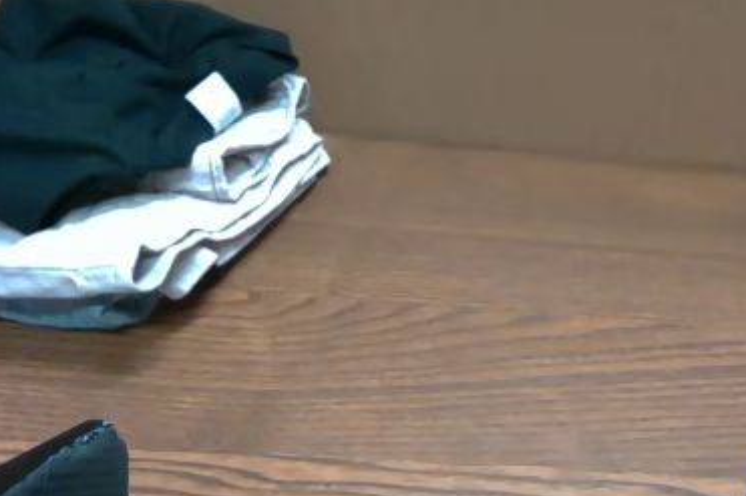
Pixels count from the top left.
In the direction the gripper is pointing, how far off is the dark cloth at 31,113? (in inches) 10.1 in
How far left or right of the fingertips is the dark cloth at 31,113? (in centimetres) 21.4 cm to the left
